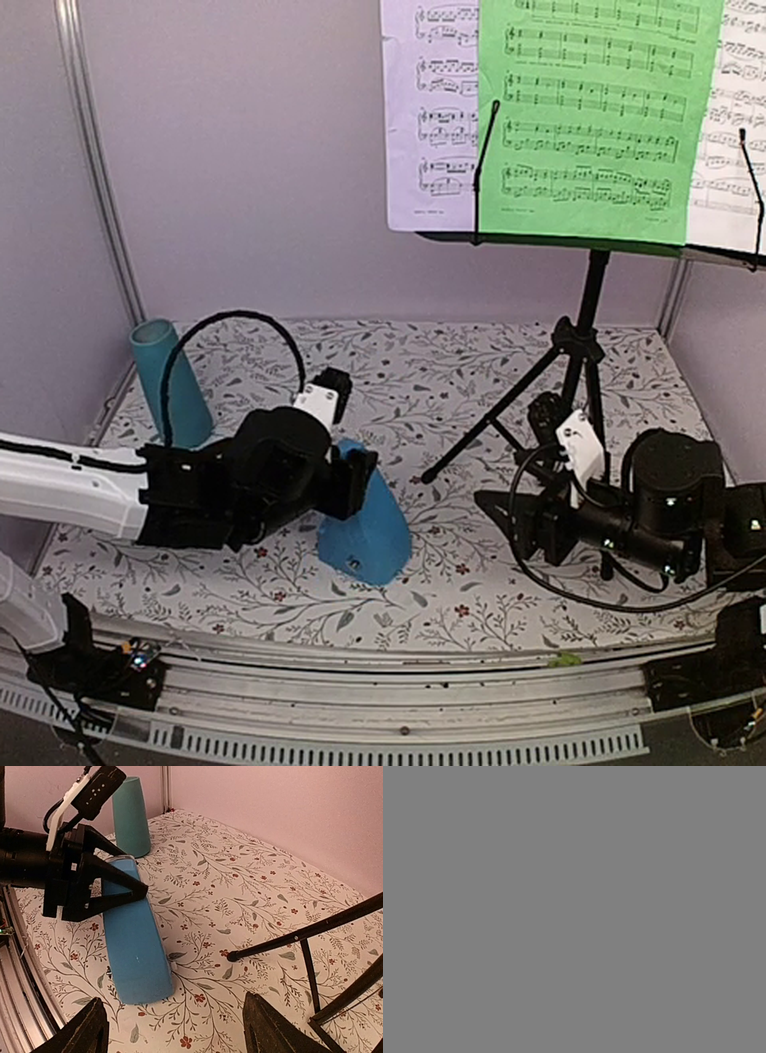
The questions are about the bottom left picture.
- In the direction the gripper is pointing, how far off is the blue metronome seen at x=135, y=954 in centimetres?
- Roughly 12.6 cm
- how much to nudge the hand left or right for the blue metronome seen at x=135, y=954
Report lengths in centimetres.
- 4.1 cm to the left
